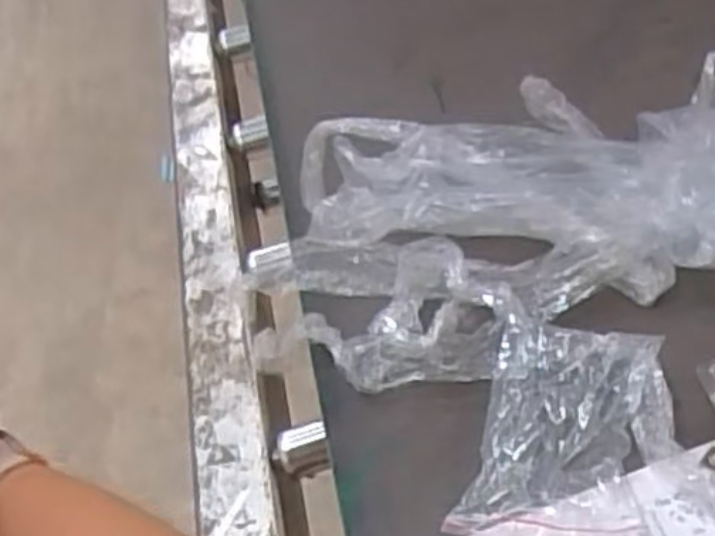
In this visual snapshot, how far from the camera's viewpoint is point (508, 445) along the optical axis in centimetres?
56.6

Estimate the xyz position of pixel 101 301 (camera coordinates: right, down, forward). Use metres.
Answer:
(-0.601, 0.083, 2.406)

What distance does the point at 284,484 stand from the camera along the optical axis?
652mm

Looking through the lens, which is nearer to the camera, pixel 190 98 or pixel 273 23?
pixel 190 98

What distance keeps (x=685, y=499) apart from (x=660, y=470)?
24mm

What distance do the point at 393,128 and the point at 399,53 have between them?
427 millimetres

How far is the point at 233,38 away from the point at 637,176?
622 mm

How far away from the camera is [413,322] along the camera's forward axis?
0.64m

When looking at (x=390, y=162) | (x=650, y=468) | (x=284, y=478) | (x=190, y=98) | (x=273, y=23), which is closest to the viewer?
(x=650, y=468)

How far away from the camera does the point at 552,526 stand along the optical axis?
1.698ft

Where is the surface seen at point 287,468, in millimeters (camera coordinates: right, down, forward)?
(-45, 138, 651)

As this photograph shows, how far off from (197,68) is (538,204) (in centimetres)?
55.5

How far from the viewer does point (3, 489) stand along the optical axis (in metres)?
0.33

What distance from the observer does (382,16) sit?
1.19 m

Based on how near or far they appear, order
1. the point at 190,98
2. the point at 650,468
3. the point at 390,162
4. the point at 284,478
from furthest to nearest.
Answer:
the point at 190,98
the point at 390,162
the point at 284,478
the point at 650,468

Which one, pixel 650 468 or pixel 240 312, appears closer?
pixel 650 468

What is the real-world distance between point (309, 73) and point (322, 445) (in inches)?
27.02

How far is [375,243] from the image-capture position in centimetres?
70.5

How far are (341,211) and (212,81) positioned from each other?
1.246 feet

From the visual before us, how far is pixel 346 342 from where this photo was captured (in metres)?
0.67

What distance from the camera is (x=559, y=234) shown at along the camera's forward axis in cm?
65.1

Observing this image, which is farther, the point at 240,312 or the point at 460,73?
the point at 460,73

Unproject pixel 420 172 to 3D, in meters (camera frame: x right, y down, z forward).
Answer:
(0.049, -0.072, 0.698)
